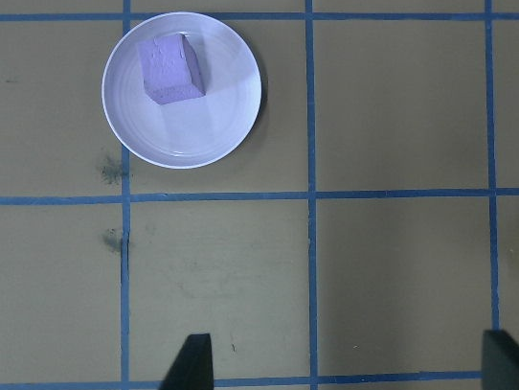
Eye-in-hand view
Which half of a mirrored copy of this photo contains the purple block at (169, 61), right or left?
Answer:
right
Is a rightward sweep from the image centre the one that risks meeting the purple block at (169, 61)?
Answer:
no
